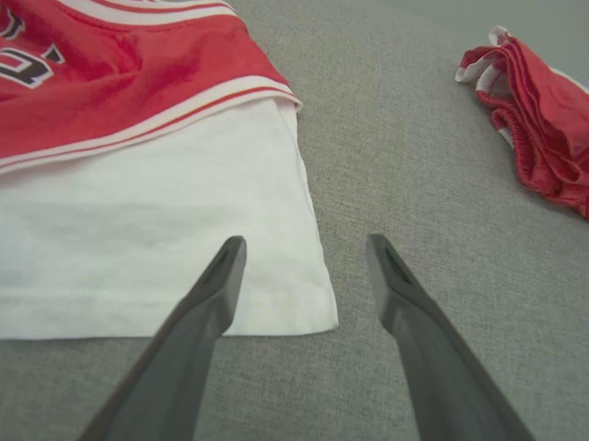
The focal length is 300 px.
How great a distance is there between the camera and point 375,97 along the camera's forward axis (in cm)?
20.9

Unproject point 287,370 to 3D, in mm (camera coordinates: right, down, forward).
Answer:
(-3, 61, 122)

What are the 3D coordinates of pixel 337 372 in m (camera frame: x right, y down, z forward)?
(0.018, 0.063, 0.125)

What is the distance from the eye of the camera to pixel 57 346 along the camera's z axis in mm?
107

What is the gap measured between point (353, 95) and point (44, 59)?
0.576ft

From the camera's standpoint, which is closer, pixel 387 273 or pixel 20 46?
pixel 387 273

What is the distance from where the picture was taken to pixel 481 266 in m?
0.16

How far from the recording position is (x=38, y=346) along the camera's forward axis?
4.16 inches

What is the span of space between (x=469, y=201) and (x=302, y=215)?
0.11m

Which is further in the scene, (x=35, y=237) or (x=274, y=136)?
(x=274, y=136)

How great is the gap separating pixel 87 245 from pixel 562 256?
25.5 cm

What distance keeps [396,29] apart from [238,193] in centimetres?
23.7

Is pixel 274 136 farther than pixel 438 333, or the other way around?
pixel 274 136

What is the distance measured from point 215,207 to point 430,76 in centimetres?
21.0

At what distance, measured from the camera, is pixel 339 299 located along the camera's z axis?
138mm

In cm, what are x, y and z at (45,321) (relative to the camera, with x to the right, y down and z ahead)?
(-9.1, 3.7, 10.7)

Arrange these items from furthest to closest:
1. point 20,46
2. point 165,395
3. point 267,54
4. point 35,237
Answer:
point 267,54, point 20,46, point 35,237, point 165,395

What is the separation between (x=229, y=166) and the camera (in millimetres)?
145

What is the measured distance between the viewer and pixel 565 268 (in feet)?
0.58

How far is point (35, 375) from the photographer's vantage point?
0.335 feet

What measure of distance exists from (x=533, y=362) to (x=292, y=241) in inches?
5.27

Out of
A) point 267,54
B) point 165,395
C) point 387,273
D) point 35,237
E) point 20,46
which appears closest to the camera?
point 165,395

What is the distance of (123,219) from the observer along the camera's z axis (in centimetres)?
12.3
